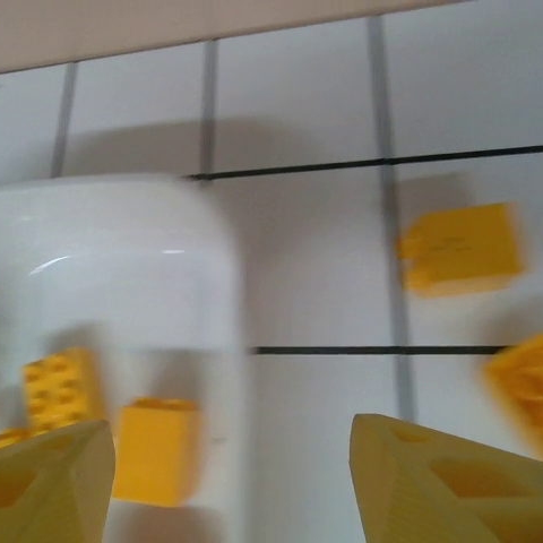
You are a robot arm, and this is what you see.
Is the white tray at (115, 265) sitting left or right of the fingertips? Relative to the end effector, the white tray at (115, 265) falls on the left.
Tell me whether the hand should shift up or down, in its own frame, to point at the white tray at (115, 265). To aim directly at the white tray at (115, 265), the end effector must shift, in its own frame, down.
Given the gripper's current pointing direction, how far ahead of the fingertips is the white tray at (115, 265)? Moving straight along its axis, the tool tip reaches the level of the white tray at (115, 265) after 0.158 metres.
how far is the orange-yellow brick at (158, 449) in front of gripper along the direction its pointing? Looking down the gripper's axis, the fingertips are behind the orange-yellow brick at (158, 449) by 0.068 metres.
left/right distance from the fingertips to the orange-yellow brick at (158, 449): In the left-right direction, the orange-yellow brick at (158, 449) is displaced from the claw by 0.028 metres left.
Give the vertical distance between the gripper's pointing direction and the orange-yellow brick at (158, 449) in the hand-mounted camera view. The vertical component of the orange-yellow brick at (158, 449)'s offset from the gripper axis, in the wrist image, is 0.077 metres down.
